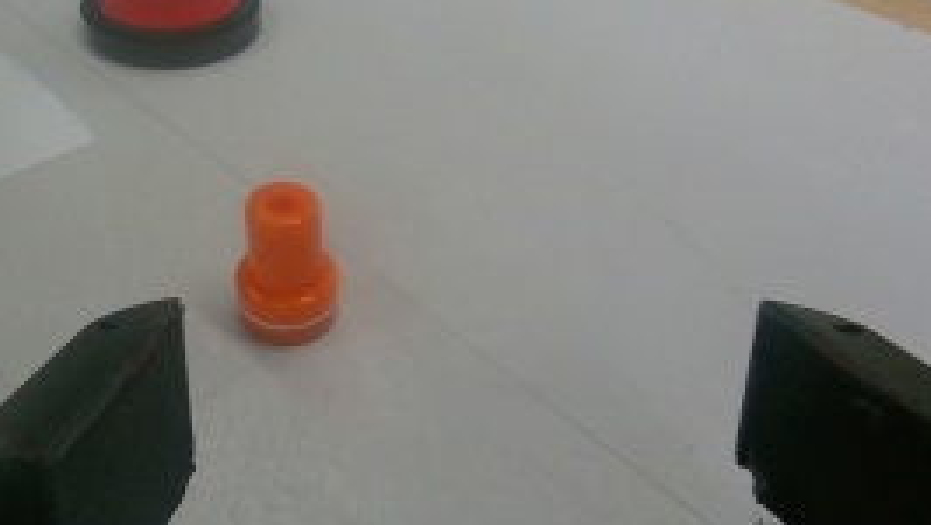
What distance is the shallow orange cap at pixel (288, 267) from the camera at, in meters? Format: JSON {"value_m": 0.18}
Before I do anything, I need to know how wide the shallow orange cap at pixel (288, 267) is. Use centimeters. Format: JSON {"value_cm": 2}
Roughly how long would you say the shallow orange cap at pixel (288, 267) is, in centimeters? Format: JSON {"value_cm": 4}
